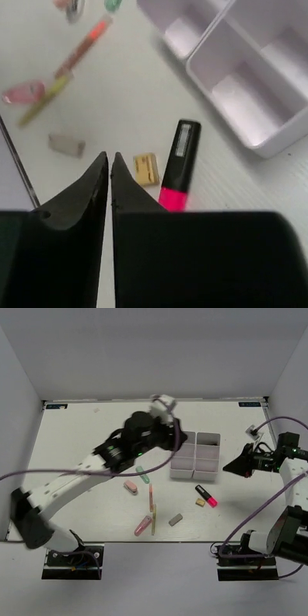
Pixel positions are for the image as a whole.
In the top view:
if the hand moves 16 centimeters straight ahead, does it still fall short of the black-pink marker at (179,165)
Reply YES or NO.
NO.

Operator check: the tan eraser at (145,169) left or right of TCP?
Right.

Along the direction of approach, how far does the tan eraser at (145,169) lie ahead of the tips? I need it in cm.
About 8.9 centimeters.

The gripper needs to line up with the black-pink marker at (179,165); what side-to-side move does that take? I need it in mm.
Something like 62 millimeters right.

